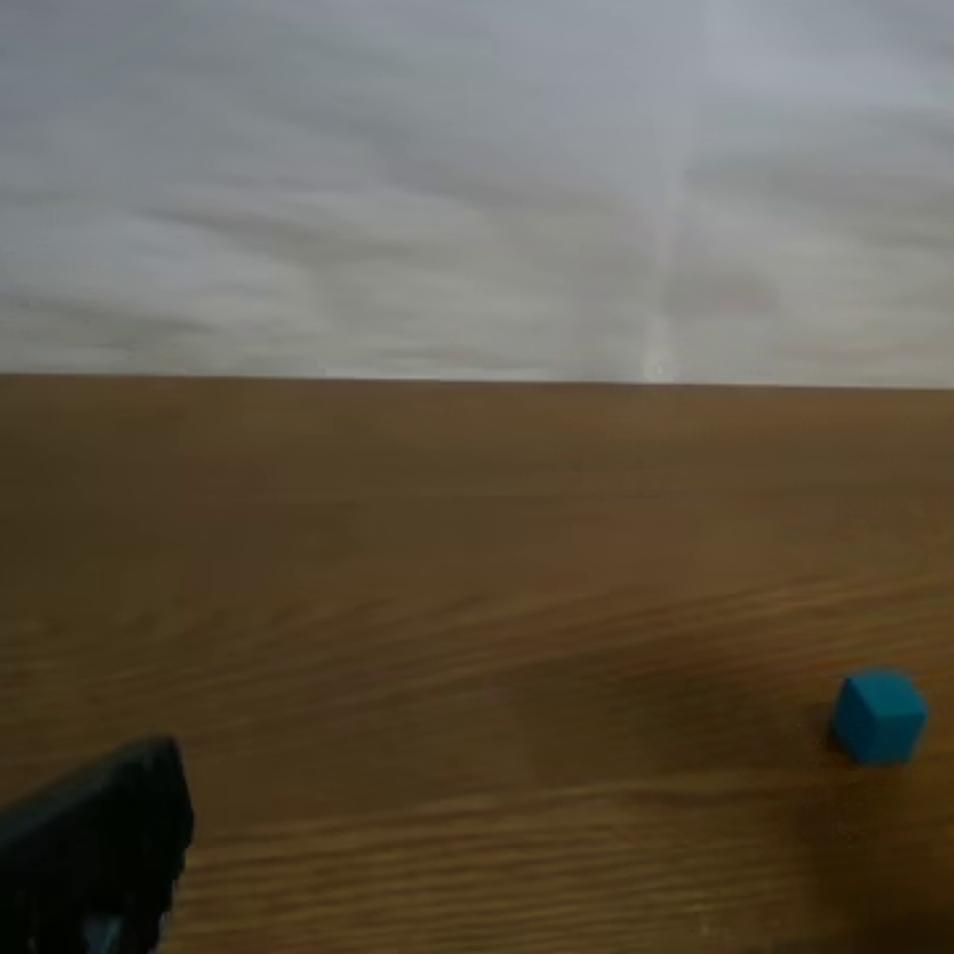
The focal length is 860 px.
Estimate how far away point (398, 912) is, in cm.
27.4
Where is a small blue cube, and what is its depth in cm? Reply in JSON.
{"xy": [881, 714], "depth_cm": 34.9}
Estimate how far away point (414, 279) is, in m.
0.604
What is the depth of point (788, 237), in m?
0.664
